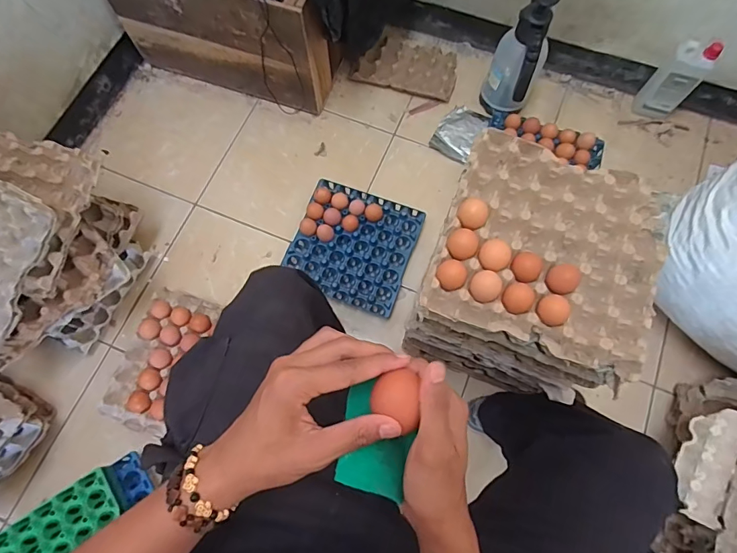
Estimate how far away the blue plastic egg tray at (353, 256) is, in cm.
108.9
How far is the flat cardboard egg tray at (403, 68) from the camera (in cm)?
127.0
